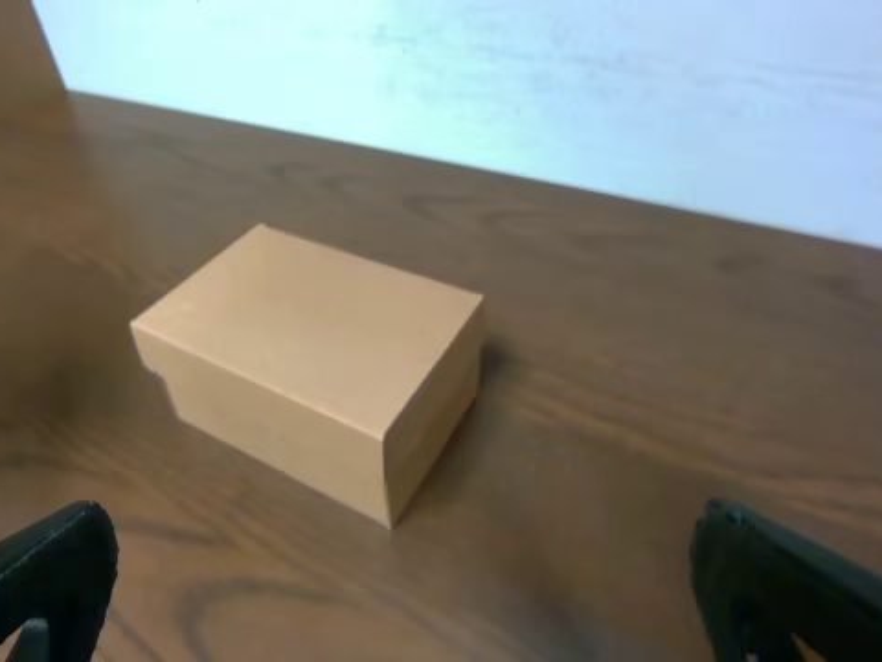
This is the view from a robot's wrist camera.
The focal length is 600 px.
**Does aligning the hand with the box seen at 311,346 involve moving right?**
No

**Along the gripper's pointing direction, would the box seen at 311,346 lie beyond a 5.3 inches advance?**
Yes

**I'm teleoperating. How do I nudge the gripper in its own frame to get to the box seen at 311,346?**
Left by 2.1 inches, down by 3.6 inches, forward by 10.1 inches

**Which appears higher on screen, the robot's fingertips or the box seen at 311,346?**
The box seen at 311,346

